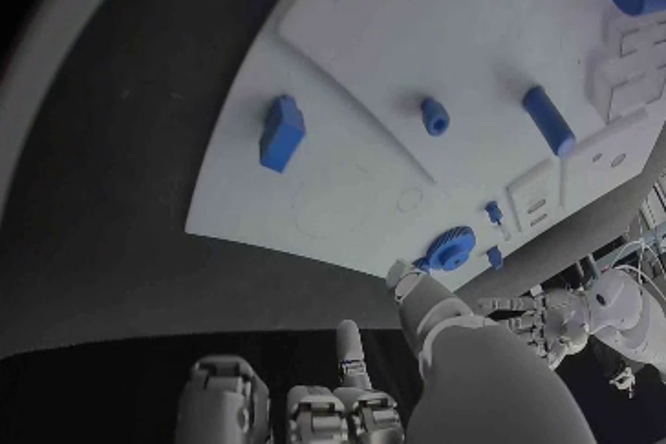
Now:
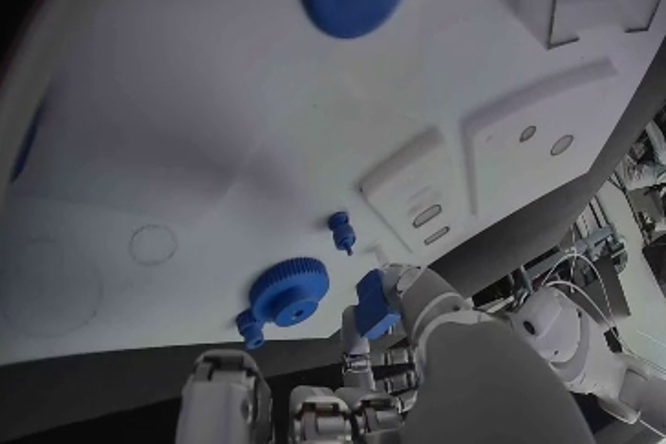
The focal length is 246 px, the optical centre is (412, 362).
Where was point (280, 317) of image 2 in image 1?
[446, 264]
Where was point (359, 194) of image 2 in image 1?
[506, 192]
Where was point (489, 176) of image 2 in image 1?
[573, 182]
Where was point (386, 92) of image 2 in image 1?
[532, 144]
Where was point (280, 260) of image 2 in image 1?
[454, 226]
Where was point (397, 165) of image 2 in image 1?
[529, 178]
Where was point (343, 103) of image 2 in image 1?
[516, 149]
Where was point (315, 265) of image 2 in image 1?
[471, 232]
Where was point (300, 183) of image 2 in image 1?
[484, 183]
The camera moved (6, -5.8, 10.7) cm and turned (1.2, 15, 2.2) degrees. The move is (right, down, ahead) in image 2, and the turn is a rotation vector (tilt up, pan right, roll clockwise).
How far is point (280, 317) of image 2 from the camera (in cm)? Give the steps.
Match in image 1: (446, 264)
Lens distortion: too large to triangulate
Estimated depth ≈ 16.2 cm
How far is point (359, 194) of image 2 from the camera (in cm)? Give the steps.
Match in image 1: (506, 192)
Lens distortion: too large to triangulate
Estimated depth ≈ 12.8 cm
